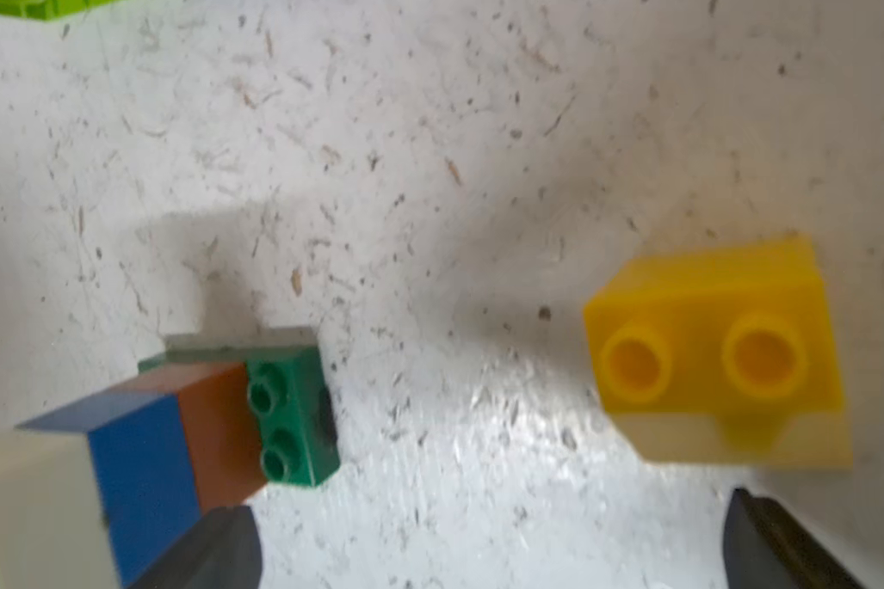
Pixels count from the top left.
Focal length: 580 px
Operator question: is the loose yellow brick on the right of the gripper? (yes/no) yes
